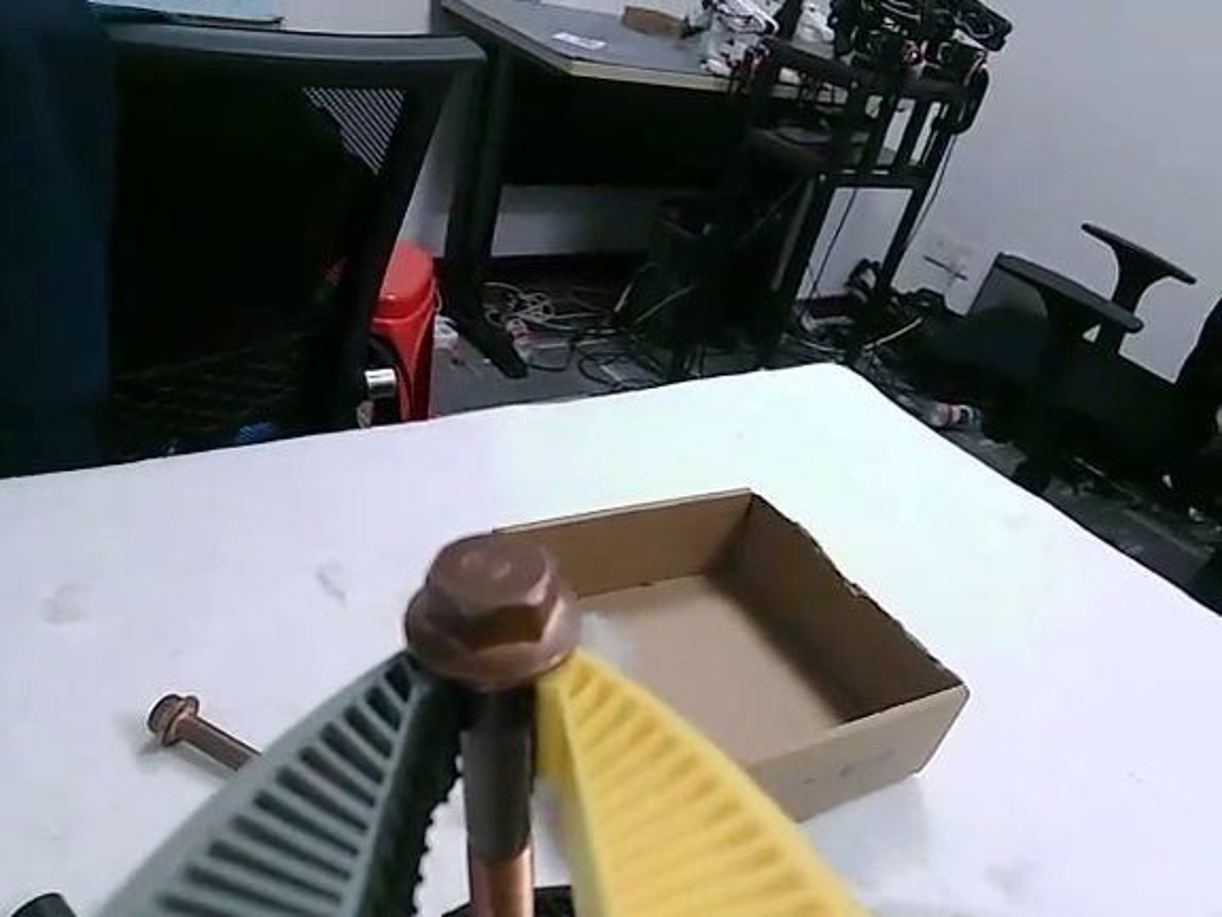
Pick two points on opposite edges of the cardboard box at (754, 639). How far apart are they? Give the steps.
Real size ~ 16.5 cm
Edge pixels: (621, 510), (899, 779)
Size in pixels = sqrt((899 - 621)**2 + (779 - 510)**2) = 387 px
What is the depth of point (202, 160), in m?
0.569
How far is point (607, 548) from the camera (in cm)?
45.2
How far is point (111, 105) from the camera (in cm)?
46.0
